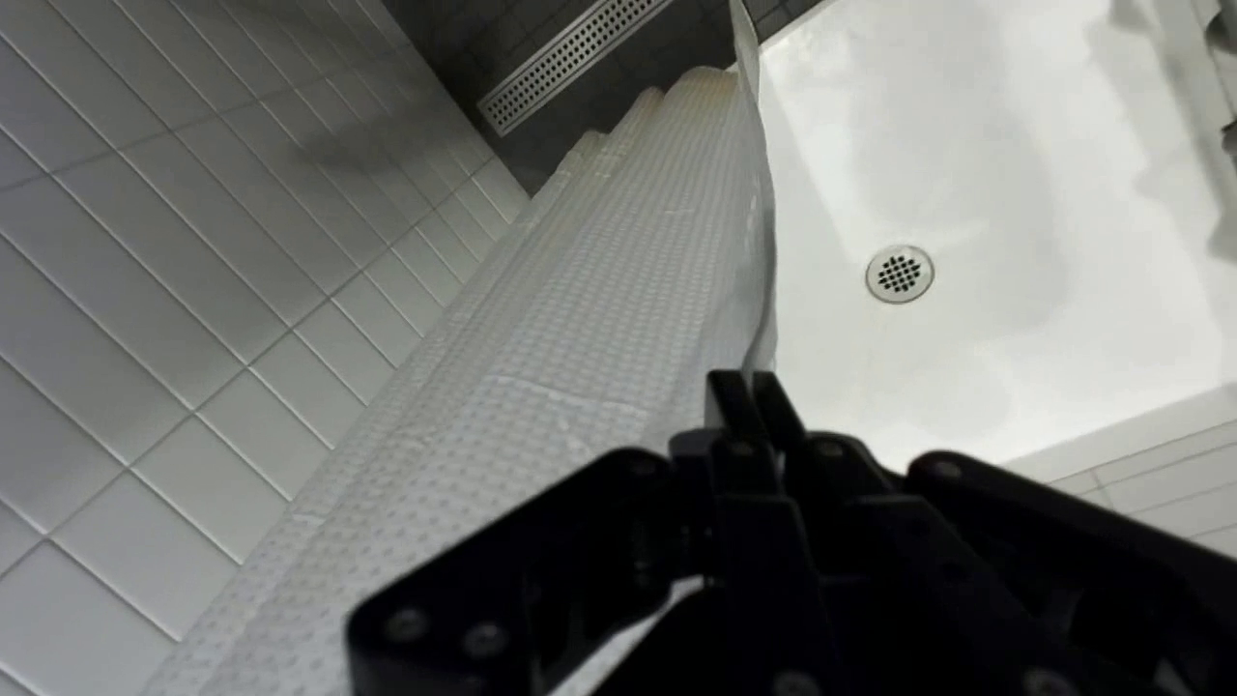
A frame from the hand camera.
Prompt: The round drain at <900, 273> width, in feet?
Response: About 0.4 feet

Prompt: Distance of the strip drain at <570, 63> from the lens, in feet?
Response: About 3.9 feet

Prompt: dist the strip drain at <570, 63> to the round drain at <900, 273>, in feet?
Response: About 2.3 feet

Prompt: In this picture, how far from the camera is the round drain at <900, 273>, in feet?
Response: About 4.2 feet

